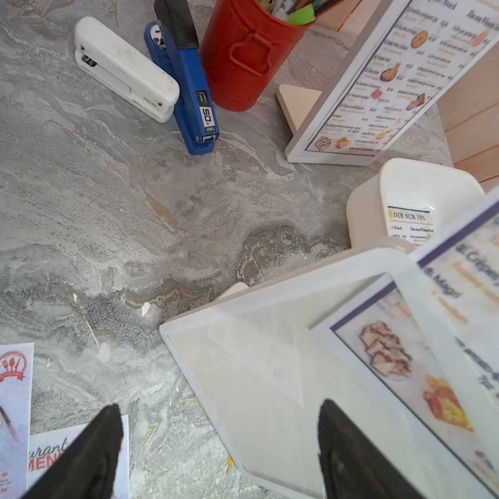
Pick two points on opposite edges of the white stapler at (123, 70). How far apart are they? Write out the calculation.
Physical span ≈ 4.4 cm
Edges: (110, 88), (138, 51)
Span in the image = √((138 − 110)² + (88 − 51)²) = 46 px
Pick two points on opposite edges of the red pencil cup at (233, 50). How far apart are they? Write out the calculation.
Physical span ≈ 8.5 cm
Edges: (204, 35), (275, 72)
Span in the image = √((275 − 204)² + (72 − 35)²) = 80 px
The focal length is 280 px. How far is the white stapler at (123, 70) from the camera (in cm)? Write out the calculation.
Depth = focal length × physical span / span in the image = 280 × 4.4 / 46 = 26.8 cm
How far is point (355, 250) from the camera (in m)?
0.117
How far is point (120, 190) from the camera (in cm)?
27.6
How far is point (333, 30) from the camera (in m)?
0.462
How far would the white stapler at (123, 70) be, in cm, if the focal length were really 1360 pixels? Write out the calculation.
Depth = focal length × physical span / span in the image = 1360 × 4.4 / 46 = 130.1 cm
